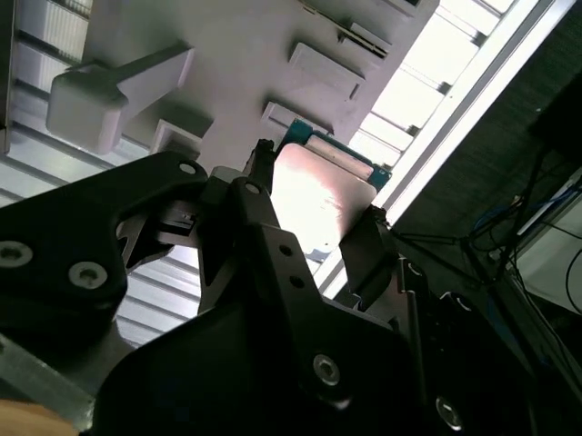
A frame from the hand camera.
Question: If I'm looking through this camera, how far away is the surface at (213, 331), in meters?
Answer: 0.068 meters

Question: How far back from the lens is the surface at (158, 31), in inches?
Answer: 10.4 inches

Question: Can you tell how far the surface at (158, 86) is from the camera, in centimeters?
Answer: 23.4 centimeters

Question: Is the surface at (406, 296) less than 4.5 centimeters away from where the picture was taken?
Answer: no

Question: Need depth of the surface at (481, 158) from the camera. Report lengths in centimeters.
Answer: 118.4 centimeters

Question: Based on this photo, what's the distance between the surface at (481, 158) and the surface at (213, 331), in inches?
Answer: 51.5 inches

